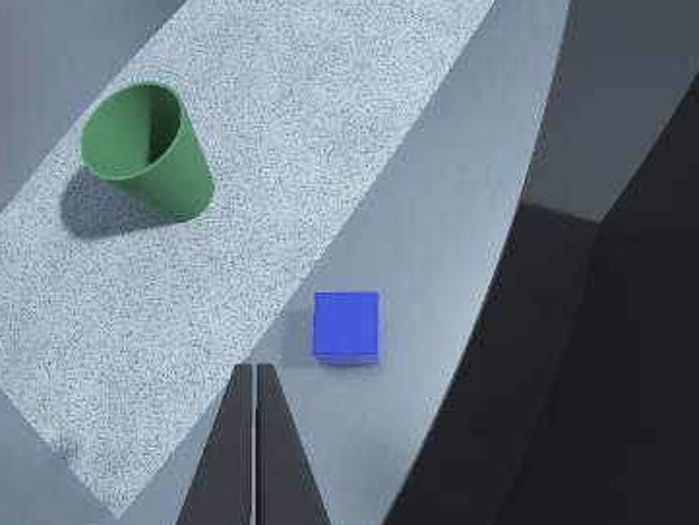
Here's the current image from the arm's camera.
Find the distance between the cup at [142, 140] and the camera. About 17 in
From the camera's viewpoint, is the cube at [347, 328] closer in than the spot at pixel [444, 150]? Yes
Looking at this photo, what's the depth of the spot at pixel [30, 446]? About 16 in
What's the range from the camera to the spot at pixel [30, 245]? About 19 in
